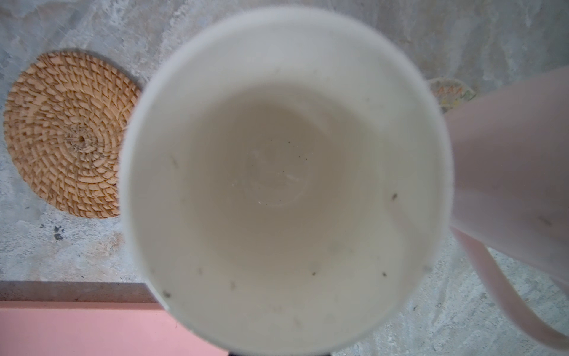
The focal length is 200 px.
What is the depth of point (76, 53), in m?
0.139
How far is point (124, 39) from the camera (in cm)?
14.2
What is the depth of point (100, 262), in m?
0.169
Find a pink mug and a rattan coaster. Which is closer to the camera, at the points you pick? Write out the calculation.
Pink mug: pixel (504, 215), depth ≈ 7.5 cm
Rattan coaster: pixel (72, 99), depth ≈ 14.4 cm
Compare the depths: 7.5 < 14.4
Closer to the camera: pink mug
